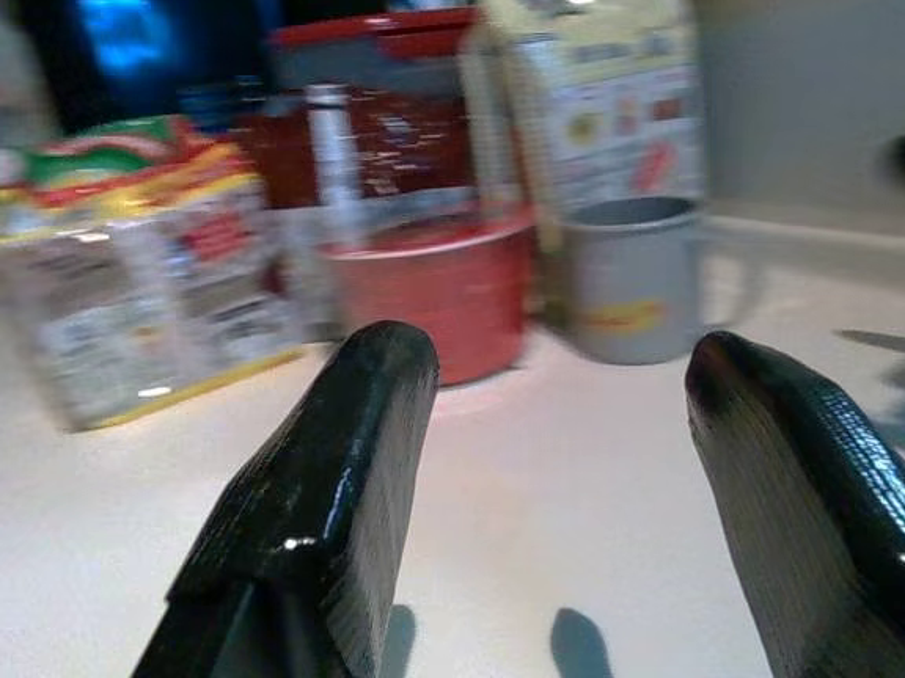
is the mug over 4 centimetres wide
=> yes
